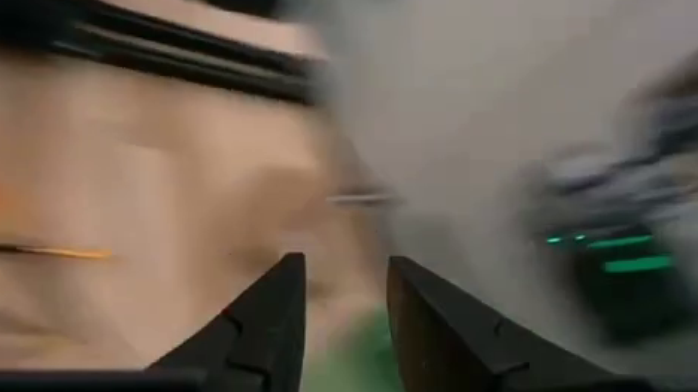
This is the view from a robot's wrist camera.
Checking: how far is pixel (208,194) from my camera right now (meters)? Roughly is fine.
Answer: It's about 0.47 m away.
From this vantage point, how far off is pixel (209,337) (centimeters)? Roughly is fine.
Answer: Roughly 7 cm from the viewpoint.
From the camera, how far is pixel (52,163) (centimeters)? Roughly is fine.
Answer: Roughly 39 cm.
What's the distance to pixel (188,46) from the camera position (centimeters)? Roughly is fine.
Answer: I'd say 56 cm.
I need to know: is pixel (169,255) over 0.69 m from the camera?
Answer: nope
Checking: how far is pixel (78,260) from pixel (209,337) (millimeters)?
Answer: Best guess: 348 mm.
